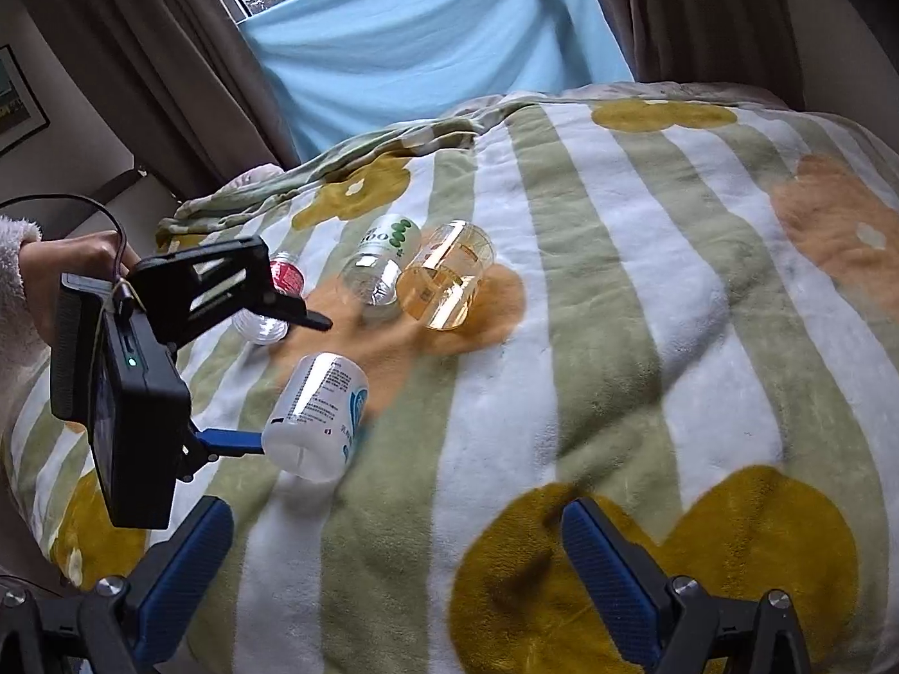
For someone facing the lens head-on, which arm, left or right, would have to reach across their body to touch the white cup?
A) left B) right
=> A) left
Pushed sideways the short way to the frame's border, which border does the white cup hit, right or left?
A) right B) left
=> B) left
